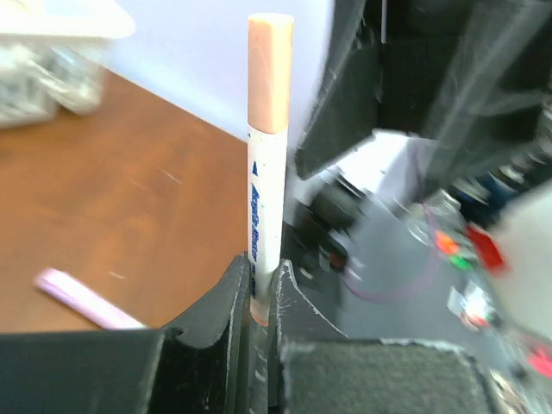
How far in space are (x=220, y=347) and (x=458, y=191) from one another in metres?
1.413

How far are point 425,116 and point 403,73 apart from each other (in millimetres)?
25

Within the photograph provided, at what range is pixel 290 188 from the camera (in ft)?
2.278

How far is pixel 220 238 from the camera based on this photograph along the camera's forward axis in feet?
1.699

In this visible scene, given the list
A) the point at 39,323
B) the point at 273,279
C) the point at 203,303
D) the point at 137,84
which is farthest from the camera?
the point at 137,84

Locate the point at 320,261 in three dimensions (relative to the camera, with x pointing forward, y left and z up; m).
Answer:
(0.581, -0.067, -0.090)

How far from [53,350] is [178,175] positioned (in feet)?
1.853

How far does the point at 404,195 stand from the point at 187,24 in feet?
2.066

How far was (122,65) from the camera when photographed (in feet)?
2.451

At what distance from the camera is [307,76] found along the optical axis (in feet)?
2.330

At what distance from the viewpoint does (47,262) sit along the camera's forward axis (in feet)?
1.201

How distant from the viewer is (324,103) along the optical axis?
0.145 m

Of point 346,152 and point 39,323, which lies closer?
point 346,152

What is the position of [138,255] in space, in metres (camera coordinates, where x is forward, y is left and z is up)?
(0.428, 0.183, -0.059)

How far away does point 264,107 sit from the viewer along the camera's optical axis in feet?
0.313

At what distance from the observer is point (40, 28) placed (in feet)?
1.249

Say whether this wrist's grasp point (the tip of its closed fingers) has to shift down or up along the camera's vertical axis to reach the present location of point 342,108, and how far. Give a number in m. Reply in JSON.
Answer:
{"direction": "up", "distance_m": 0.071}

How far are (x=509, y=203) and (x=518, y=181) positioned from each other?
10.7 centimetres

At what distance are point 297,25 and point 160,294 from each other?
1.818ft

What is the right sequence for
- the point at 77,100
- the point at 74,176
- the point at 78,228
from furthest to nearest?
the point at 77,100 > the point at 74,176 > the point at 78,228

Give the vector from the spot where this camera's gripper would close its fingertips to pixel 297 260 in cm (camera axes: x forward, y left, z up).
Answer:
(40.9, -3.5, -5.9)

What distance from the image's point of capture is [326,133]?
148 millimetres

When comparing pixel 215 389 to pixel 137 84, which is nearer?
pixel 215 389

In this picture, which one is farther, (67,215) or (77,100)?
(77,100)

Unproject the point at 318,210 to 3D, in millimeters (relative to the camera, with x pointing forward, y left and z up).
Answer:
(527, -58, -2)

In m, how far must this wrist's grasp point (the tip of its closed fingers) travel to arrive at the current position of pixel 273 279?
0.027

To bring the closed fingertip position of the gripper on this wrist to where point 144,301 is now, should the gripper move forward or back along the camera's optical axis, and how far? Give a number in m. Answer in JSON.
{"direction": "forward", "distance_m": 0.242}
